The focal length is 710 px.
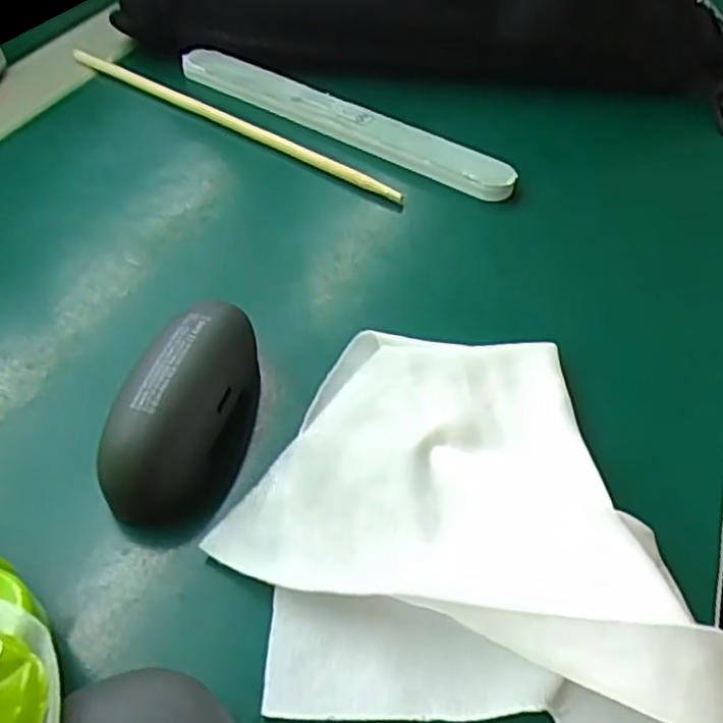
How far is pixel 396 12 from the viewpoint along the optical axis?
347 mm

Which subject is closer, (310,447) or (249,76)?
(310,447)

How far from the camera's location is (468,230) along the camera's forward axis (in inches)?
10.72

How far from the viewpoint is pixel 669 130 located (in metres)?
0.335

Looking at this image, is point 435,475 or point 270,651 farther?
point 435,475

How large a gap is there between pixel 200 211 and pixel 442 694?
0.194 meters

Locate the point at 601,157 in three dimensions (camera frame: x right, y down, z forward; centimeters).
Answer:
(10.4, -8.9, 30.9)

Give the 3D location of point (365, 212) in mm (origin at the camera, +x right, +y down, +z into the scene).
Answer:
(1, -59, 281)

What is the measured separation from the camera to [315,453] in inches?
7.78

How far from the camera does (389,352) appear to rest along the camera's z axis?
0.704ft

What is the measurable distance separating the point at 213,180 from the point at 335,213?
53mm

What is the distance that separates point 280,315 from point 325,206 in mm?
53

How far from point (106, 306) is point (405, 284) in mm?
104

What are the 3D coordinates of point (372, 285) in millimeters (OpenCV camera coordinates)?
(4, -28, 261)

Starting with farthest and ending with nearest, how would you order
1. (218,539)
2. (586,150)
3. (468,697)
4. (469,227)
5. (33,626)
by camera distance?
(586,150) > (469,227) > (218,539) > (468,697) > (33,626)

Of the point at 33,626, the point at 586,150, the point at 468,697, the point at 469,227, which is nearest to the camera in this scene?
the point at 33,626

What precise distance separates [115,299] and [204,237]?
0.044 meters

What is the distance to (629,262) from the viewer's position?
0.266 metres

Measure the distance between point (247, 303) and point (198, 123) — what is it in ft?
0.352

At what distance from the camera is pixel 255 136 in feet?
1.016

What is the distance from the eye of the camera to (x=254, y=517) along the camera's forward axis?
185 millimetres

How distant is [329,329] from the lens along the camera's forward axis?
260mm

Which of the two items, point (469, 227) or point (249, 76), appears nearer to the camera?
point (469, 227)
